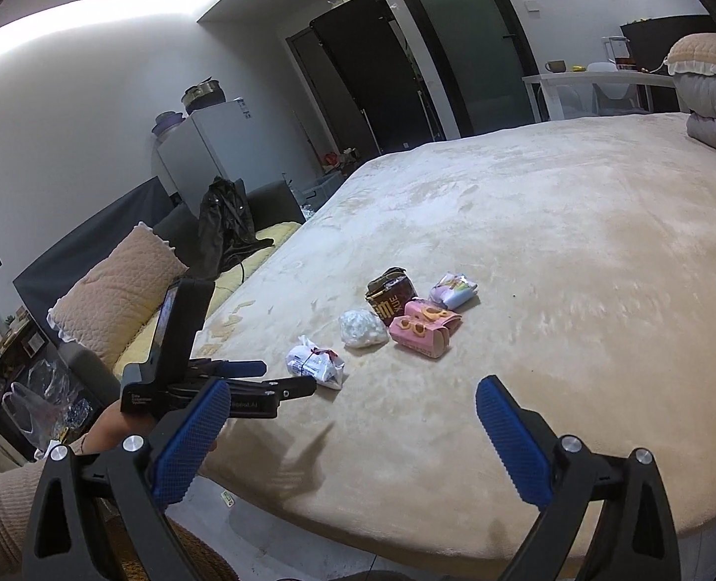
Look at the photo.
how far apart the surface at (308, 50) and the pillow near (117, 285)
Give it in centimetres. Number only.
349.0
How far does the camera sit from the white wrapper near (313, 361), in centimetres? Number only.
32.7
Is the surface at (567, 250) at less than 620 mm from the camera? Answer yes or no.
Yes.
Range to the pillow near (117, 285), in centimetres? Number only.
97.8
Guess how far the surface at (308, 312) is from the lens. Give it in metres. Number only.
0.476
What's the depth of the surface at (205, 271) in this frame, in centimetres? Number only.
123.0
